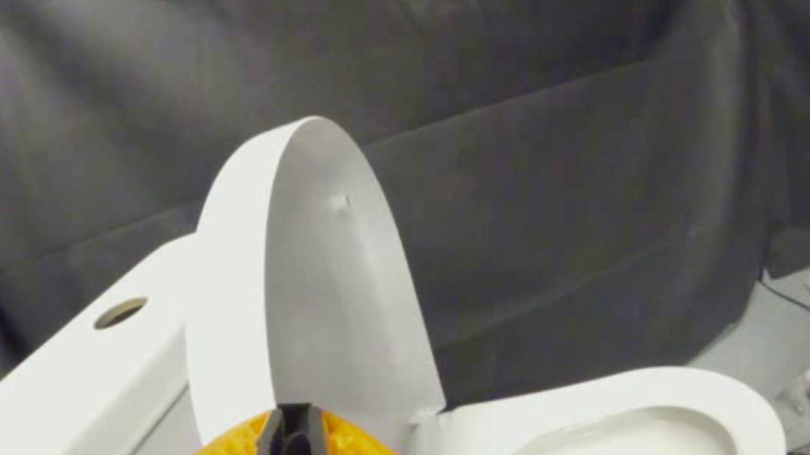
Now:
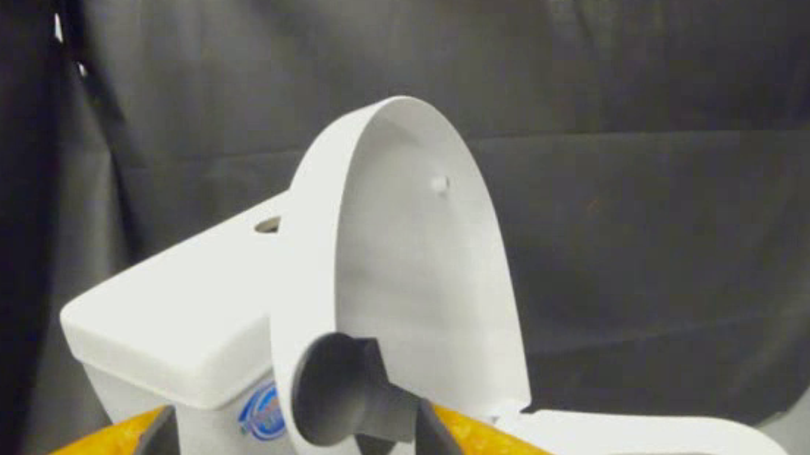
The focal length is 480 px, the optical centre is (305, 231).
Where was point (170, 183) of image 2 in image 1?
[33, 282]
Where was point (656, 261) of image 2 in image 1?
[543, 228]
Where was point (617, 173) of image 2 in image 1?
[472, 156]
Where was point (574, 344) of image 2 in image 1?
[480, 326]
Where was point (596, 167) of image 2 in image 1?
[448, 156]
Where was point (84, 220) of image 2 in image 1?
out of view
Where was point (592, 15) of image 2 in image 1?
[402, 6]
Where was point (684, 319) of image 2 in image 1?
[594, 274]
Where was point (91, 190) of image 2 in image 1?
out of view
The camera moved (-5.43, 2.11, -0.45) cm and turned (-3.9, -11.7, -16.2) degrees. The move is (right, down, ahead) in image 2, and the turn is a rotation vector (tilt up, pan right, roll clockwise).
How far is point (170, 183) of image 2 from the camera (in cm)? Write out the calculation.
Match in image 1: (33, 282)
Lens distortion: too large to triangulate
Depth ≈ 64.3 cm
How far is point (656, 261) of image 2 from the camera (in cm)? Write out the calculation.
Match in image 1: (543, 228)
Lens distortion: too large to triangulate
Depth ≈ 59.4 cm
